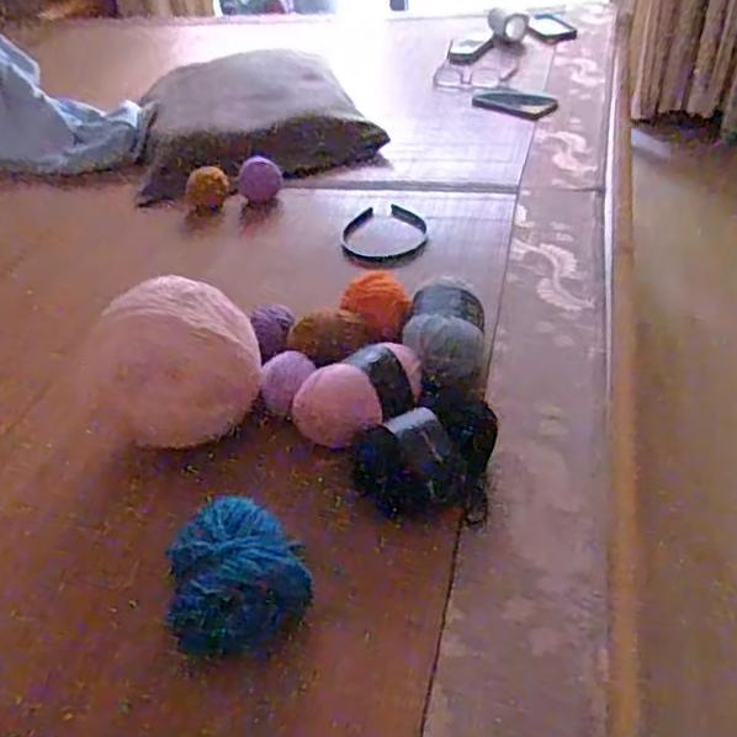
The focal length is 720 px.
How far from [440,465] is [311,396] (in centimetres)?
13.1

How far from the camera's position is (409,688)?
0.488 metres

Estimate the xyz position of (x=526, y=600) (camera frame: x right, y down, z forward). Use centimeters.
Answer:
(11.8, 17.3, 53.2)

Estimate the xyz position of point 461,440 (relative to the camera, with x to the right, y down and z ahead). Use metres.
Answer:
(0.081, 0.063, 0.626)

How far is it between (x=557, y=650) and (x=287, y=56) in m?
1.194

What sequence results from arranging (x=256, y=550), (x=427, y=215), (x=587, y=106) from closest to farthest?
(x=256, y=550), (x=427, y=215), (x=587, y=106)

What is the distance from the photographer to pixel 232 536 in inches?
20.72

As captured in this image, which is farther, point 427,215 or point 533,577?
point 427,215

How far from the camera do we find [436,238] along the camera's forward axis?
3.095ft

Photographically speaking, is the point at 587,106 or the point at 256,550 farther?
the point at 587,106

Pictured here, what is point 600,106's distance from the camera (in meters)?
1.219

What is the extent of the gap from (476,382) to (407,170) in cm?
53.5

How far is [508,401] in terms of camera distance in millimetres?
683

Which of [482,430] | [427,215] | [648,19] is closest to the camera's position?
[482,430]

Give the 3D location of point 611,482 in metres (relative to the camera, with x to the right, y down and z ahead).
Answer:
(0.206, 0.096, 0.604)

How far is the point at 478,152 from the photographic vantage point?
1.134 meters

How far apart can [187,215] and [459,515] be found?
697 mm

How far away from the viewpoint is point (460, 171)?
108.4 centimetres

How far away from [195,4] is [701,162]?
5.703 ft

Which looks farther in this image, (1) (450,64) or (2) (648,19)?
(2) (648,19)

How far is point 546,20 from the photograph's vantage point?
5.190ft

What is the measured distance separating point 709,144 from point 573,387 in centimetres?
147.3

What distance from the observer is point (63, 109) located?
133.2cm
